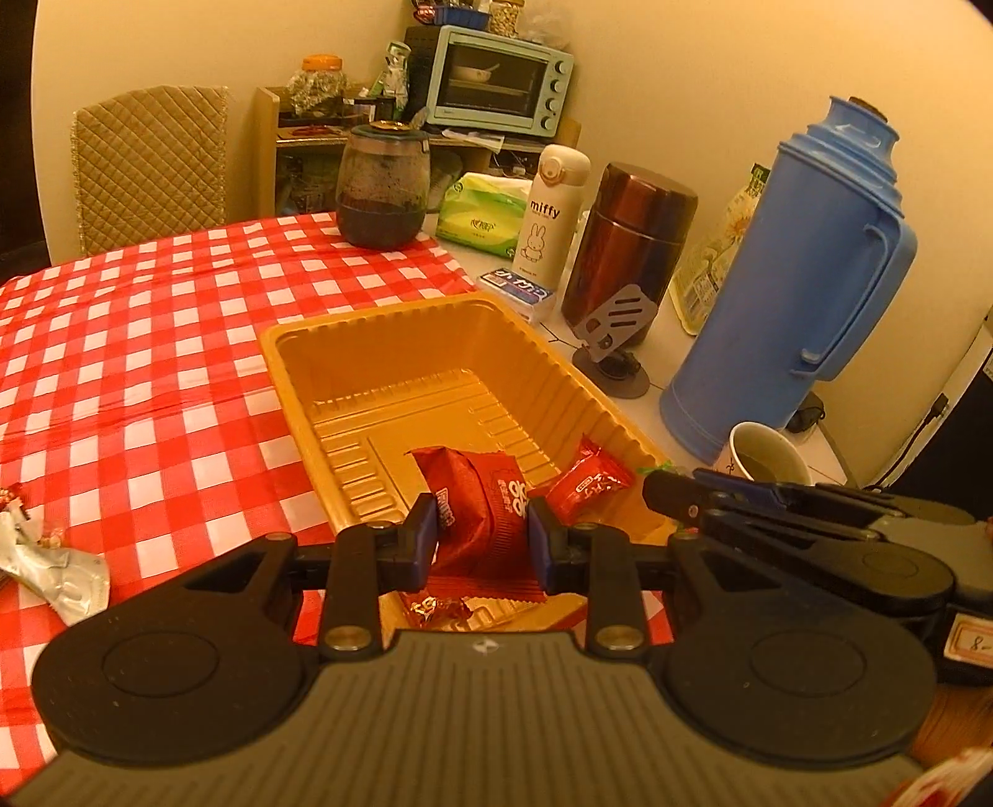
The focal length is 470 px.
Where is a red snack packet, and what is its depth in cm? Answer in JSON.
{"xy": [484, 559], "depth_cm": 13.4}
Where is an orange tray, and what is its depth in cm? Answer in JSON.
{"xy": [373, 385], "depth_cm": 38.5}
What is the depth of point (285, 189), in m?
1.131
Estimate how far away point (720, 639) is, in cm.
5.5
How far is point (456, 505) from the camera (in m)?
0.142
